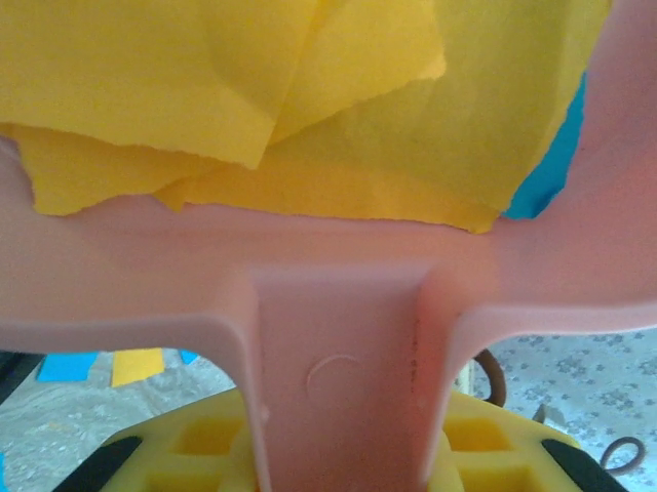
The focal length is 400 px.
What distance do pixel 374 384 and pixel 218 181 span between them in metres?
0.039

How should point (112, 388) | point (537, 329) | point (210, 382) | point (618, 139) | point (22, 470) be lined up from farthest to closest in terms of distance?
point (210, 382) > point (112, 388) > point (22, 470) > point (618, 139) > point (537, 329)

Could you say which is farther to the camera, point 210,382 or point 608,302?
point 210,382

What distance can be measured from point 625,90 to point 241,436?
0.090m

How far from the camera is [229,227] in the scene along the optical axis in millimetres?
64

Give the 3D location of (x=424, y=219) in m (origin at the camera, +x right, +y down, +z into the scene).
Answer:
(0.015, -0.004, 0.067)

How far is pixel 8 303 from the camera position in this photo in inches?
1.82

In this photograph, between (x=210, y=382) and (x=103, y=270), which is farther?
(x=210, y=382)

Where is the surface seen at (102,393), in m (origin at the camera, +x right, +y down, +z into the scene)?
(-0.193, 0.122, 0.332)

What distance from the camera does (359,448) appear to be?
6.3 centimetres

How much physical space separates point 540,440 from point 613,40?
69mm

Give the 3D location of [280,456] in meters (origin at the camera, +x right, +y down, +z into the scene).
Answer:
(-0.008, 0.033, 0.063)

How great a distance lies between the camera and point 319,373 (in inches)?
2.28

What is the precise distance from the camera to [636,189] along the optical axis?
0.066m

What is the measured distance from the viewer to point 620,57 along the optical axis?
70 mm

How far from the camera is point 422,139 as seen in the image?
0.062m

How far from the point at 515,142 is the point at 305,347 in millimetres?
45

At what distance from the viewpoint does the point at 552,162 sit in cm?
6.4

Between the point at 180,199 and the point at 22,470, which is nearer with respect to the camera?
the point at 180,199

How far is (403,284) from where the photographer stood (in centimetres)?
5.5

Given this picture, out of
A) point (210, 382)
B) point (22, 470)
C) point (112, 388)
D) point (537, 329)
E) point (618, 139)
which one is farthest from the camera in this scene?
point (210, 382)

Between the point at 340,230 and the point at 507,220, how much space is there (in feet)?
0.097
